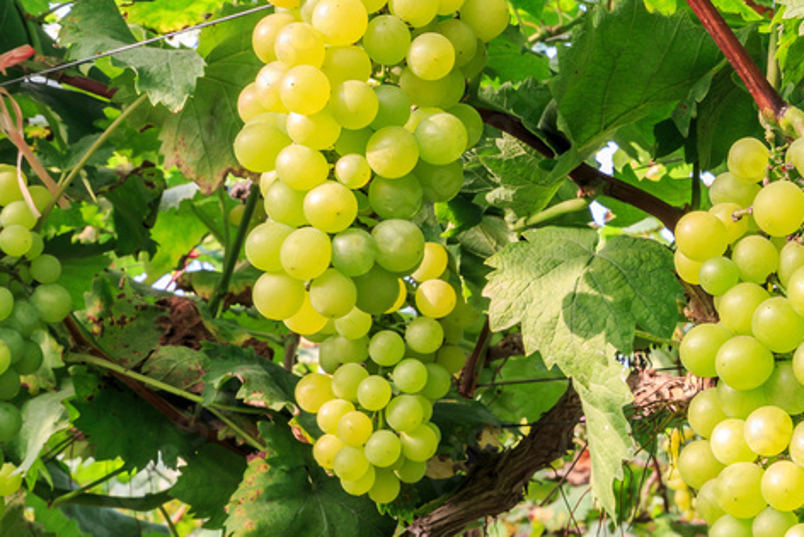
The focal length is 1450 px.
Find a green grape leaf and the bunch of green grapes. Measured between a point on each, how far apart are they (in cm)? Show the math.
Green grape leaf: at (586, 323), depth ≈ 57.0 cm
Bunch of green grapes: at (361, 167), depth ≈ 56.4 cm
Offset across the image ≈ 10.6 cm
Depth offset = 57.0 - 56.4 = 0.6 cm
Straight-line distance = √(offset across the image² + depth offset²) = √(10.6² + 0.6²) = 10.6 cm
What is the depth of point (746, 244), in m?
0.527
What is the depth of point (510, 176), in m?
0.615
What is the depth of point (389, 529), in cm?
78.9
